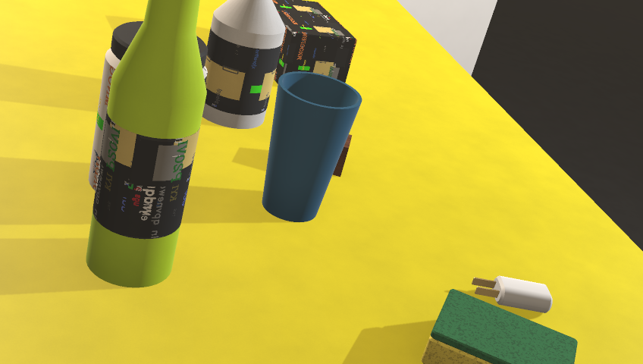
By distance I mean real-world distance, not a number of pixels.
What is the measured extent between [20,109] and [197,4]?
1.045 ft

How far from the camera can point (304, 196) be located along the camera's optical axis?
710 millimetres

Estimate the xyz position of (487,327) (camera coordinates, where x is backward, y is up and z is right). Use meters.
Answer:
(-0.605, -0.100, 0.114)

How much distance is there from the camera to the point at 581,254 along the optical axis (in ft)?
2.617

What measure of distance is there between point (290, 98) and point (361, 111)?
306mm

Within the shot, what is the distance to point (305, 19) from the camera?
3.259ft

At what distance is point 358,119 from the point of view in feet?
3.103

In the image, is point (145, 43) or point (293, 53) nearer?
point (145, 43)

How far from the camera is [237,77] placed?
2.708 ft

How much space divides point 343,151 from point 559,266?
8.55 inches

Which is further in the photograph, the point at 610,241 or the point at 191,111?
the point at 610,241

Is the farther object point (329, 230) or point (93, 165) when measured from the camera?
point (329, 230)

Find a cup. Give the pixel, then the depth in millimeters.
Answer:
[306,142], 681 millimeters

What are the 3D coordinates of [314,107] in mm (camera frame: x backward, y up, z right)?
(-664, 57, -5)

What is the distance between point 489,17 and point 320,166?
225.2cm

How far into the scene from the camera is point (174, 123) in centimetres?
54.1

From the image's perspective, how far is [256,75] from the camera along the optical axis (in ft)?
2.721

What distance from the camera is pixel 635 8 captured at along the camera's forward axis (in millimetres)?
5081
